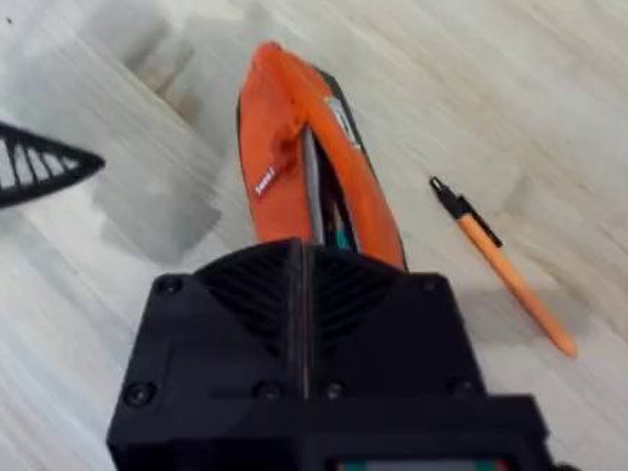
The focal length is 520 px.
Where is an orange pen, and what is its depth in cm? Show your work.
Location: (475, 228)
Opposite edges: (435, 177), (574, 354)
Apparent span = √((574 − 435)² + (354 − 177)²) = 225 px
Real span ≈ 14.6 cm
Distance from the camera = focal length × real span / apparent span = 520 × 14.6 / 225 = 33.7 cm
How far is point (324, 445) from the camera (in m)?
0.094
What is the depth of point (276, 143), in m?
0.302
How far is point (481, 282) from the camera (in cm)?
35.7
